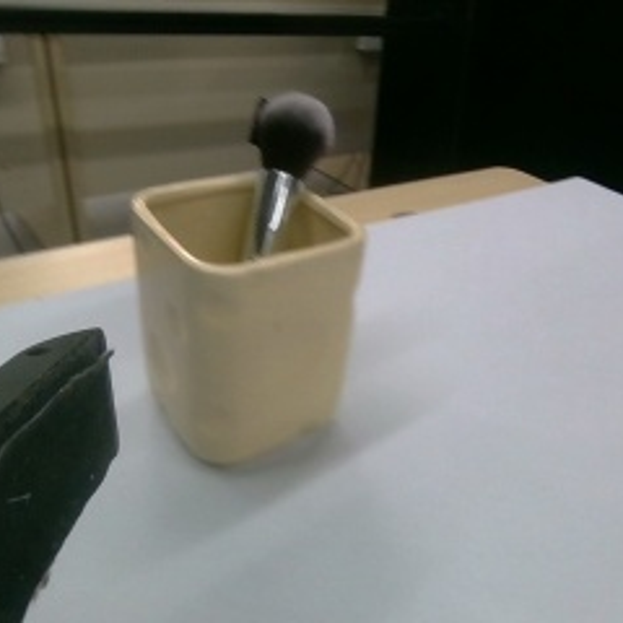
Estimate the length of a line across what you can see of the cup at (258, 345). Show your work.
True size: about 13.3 cm
Opposite edges: (244, 174), (267, 451)
Size in pixels = sqrt((267 - 244)^2 + (451 - 174)^2) = 278 px
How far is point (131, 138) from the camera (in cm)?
143.9
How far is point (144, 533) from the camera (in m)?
0.231
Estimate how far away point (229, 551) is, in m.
0.228
